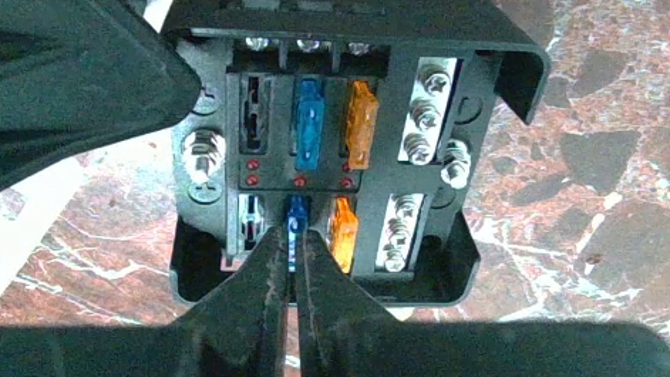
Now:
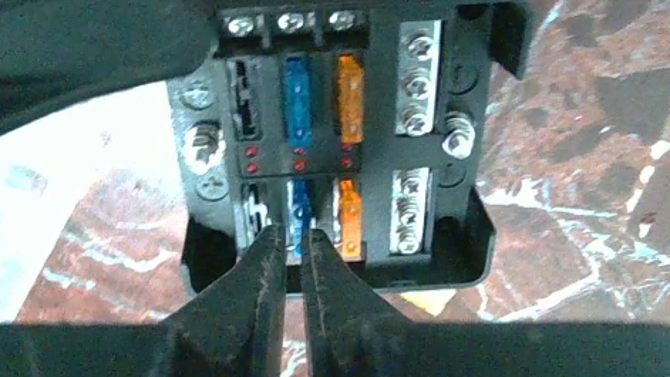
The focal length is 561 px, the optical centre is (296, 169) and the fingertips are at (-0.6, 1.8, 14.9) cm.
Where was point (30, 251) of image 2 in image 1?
[2, 260]
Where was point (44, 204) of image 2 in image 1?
[21, 220]
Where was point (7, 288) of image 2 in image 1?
out of view
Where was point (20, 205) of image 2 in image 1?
out of view
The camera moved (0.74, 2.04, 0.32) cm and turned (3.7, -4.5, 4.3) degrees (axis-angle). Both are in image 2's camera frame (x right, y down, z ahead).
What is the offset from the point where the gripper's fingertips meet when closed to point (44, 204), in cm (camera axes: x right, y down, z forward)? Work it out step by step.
In image 1: (21, 220)
Lens distortion: small
Without the rotation = (21, 220) rotated by (-3.7, 4.5, -4.3) degrees = (77, 273)
Shift in y = 273 − 204 = 69 px
Pixels from centre = 273 − 169 = 104 px
Depth = (focal length × move down − pixels from centre × move ahead) ÷ shift = (561 × 2.04 − 104 × 0.32) ÷ 69 = (1144.44 − 33.28) ÷ 69 = 1111.16 ÷ 69 = 16.1 cm
Right of the camera = (x − centre x) × depth ÷ focal length = (44 − 296) × 16.1 ÷ 561 = -7.2 cm
Down from the camera = (y − centre y) × depth ÷ focal length = (204 − 169) × 16.1 ÷ 561 = 1.0 cm
From the fingertips = (right, down, depth) − fingertips = (-7.2, 1.0, 16.1) − (-0.6, 1.8, 14.9) = (-6.6, -0.8, 1.2) cm
Between the fingers? no
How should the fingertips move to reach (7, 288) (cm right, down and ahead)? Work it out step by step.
In image 1: out of view, so can't triangulate
Estimated depth ≈ 17.0 cm
Right of the camera = (x − centre x) × depth ÷ focal length = (7 − 296) × 17.0 ÷ 561 = -8.8 cm
Down from the camera = (y − centre y) × depth ÷ focal length = (288 − 169) × 17.0 ÷ 561 = 3.6 cm
From the fingertips = (right, down, depth) − fingertips = (-8.8, 3.6, 17.0) − (-0.6, 1.8, 14.9) = (-8.2, 1.8, 2.1) cm
Between the fingers? no
